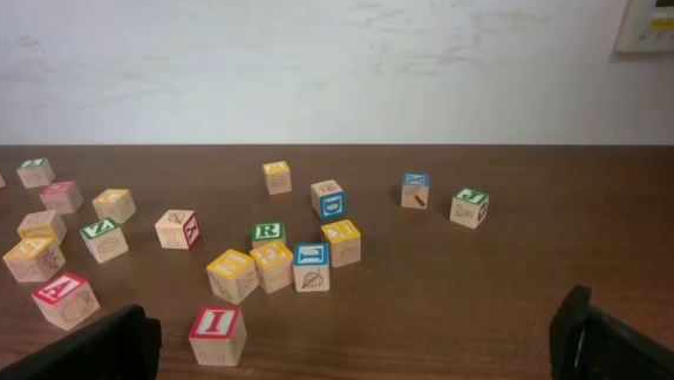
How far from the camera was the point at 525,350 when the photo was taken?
28.2 centimetres

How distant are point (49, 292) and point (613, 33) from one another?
0.71 metres

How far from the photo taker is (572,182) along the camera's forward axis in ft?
1.62

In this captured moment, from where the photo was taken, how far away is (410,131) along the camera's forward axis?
61.4 centimetres

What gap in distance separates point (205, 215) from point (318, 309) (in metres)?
0.21

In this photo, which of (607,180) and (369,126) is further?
(369,126)

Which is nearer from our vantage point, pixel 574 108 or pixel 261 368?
pixel 261 368

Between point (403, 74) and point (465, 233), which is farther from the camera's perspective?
point (403, 74)

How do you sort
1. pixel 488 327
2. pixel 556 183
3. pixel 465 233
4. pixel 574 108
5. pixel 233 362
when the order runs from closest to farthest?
1. pixel 233 362
2. pixel 488 327
3. pixel 465 233
4. pixel 556 183
5. pixel 574 108

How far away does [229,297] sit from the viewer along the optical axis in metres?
0.33

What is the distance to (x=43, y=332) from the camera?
31.2cm

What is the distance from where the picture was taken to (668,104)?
1.812 feet

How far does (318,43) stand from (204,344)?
0.44 m

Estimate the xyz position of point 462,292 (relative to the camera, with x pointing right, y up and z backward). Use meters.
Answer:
(0.110, -0.090, -0.334)

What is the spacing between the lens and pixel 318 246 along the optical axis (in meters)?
0.35

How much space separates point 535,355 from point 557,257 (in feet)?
0.42

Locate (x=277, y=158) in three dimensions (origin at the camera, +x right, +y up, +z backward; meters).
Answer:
(-0.093, 0.048, -0.595)

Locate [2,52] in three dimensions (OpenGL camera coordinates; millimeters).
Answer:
(-538, 222, -605)

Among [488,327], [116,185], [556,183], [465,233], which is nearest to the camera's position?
[488,327]

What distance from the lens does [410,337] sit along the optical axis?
295 millimetres

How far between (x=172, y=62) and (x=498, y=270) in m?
0.54

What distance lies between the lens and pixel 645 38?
49.7 cm

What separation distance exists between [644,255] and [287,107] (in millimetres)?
490
